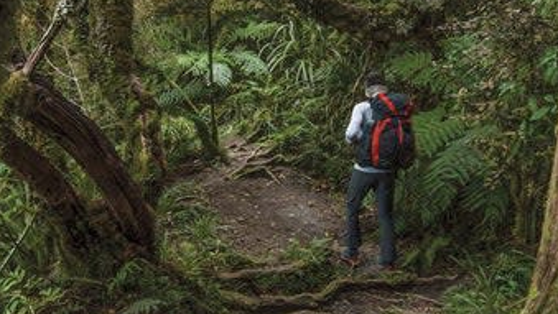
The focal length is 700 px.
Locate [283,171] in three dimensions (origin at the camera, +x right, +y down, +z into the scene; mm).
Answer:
(72, 196, 9359)

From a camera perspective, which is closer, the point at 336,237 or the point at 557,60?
the point at 557,60

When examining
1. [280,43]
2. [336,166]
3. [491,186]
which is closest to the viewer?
[491,186]

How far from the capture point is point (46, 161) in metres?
4.71

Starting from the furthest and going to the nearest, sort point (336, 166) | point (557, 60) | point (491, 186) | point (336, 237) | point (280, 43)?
point (280, 43), point (336, 166), point (336, 237), point (491, 186), point (557, 60)

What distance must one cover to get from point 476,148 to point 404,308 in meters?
1.71

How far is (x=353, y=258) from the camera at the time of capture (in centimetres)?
681

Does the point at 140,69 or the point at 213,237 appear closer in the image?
the point at 213,237

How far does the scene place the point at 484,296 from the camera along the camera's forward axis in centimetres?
539

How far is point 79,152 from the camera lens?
450 centimetres

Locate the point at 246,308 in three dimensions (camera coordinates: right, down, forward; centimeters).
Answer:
(-25, 116, 540)

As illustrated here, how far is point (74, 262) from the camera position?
5.24m

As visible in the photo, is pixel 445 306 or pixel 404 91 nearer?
pixel 445 306

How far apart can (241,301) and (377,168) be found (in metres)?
1.92

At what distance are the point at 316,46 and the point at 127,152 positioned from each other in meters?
4.19

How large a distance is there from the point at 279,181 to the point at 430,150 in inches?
104

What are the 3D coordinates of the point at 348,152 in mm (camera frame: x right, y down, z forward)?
(911, -66, 9138)

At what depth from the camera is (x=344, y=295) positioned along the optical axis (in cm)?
605

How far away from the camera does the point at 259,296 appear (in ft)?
19.0

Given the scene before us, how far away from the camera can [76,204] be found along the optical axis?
5.03m

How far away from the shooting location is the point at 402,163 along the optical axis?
6.45m

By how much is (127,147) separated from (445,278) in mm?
3566

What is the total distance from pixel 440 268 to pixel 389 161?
3.81 feet
